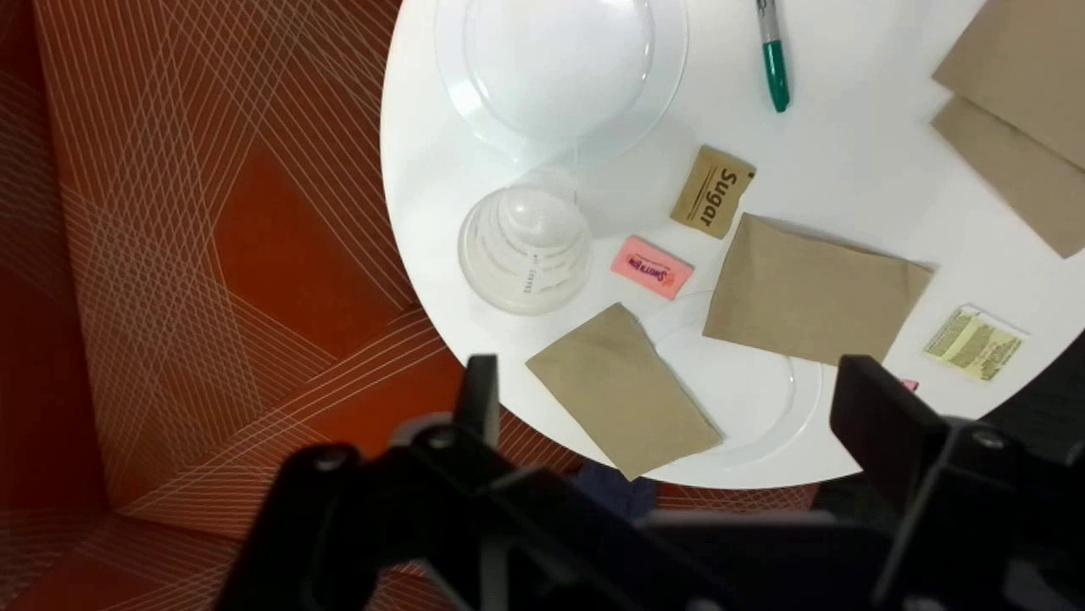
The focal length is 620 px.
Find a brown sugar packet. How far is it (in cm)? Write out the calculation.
Position in the image: (714, 191)
Edges: (696, 230), (729, 155)
Apparent size = sqrt((729 - 696)^2 + (230 - 155)^2) = 82 px
Real size: about 6.3 cm
Depth = focal length * real size / apparent size = 620 * 6.3 / 82 = 47.6 cm
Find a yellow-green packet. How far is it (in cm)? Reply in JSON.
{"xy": [975, 344], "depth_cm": 52.4}
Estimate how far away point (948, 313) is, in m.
0.52
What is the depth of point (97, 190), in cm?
83.9
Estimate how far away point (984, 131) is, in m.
0.46
